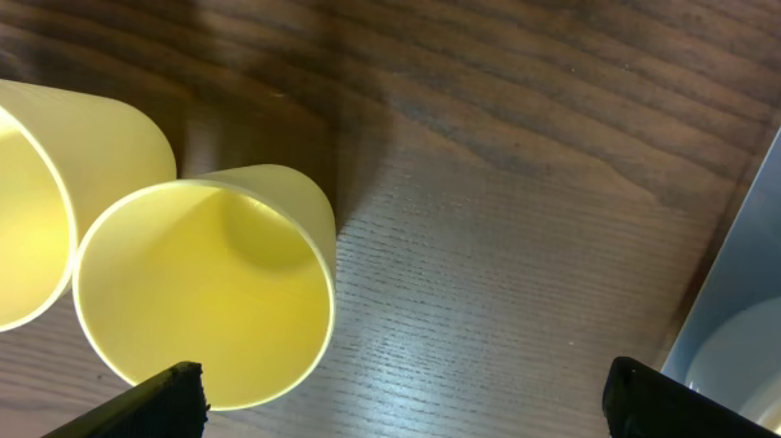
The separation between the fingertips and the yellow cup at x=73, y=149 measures 4.4 inches.
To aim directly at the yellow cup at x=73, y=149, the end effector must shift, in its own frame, up.
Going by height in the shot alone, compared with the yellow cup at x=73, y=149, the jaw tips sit lower.
